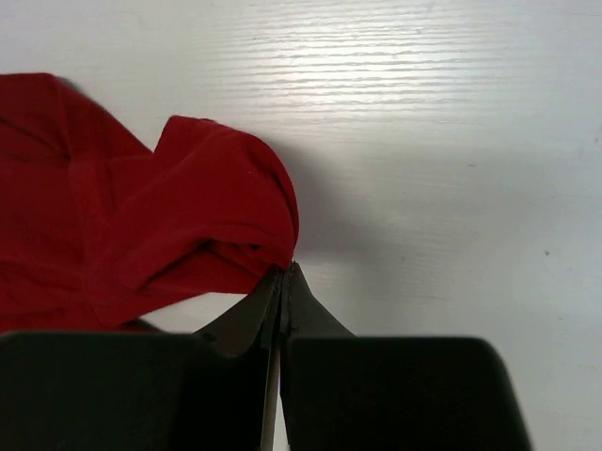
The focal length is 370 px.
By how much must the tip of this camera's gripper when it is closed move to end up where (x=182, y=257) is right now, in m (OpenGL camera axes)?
(-0.058, 0.002, -0.052)

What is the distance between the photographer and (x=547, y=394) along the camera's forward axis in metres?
0.237

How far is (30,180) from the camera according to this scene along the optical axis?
0.247m

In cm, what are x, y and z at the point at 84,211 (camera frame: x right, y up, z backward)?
(-14.1, 1.3, -23.8)

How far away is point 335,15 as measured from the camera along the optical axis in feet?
0.666

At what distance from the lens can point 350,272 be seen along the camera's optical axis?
0.797 feet

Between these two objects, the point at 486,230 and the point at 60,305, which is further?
the point at 60,305

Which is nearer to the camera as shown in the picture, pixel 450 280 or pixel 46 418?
pixel 46 418

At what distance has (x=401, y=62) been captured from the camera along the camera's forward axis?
0.203 m

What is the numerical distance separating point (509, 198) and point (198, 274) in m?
0.181

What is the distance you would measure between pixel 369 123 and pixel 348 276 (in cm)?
9.8

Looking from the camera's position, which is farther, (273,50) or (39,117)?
(39,117)

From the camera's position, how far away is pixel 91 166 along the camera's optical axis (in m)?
0.233

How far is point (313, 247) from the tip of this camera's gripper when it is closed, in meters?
0.095

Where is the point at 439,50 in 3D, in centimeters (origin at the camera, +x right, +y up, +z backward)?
(7.5, 9.8, -19.7)

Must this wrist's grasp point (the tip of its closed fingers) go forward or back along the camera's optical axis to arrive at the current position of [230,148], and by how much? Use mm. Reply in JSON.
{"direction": "forward", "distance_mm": 44}

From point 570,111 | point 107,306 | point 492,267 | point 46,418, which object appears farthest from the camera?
point 107,306

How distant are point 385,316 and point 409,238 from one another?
0.057 m

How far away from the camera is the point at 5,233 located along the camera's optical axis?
24.9cm

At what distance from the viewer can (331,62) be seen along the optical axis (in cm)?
21.0

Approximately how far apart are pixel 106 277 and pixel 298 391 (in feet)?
0.768

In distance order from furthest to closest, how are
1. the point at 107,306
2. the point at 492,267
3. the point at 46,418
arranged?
the point at 107,306 → the point at 492,267 → the point at 46,418

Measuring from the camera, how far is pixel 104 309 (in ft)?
0.814

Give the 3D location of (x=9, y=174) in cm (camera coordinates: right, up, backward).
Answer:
(-19.8, 3.9, -24.8)

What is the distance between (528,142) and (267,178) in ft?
0.474

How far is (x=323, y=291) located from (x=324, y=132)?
105 millimetres

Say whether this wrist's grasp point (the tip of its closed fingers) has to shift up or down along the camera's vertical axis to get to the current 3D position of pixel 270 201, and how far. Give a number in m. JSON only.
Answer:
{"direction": "up", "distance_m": 0.031}
